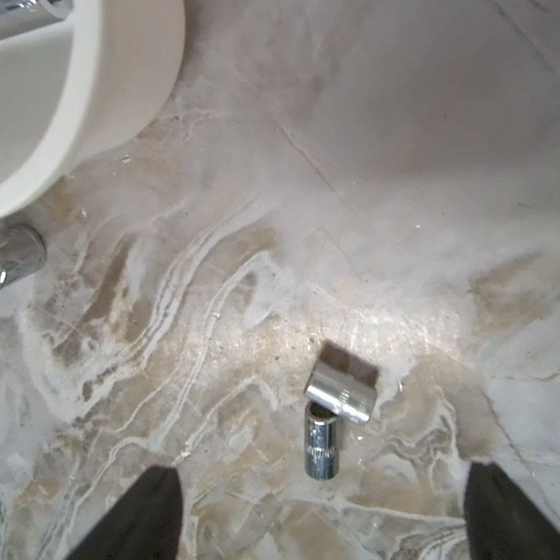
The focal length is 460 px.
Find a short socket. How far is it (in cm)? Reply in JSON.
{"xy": [323, 424], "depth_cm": 16.6}
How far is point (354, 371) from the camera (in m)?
0.173
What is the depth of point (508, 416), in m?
0.168
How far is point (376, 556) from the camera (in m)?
0.195
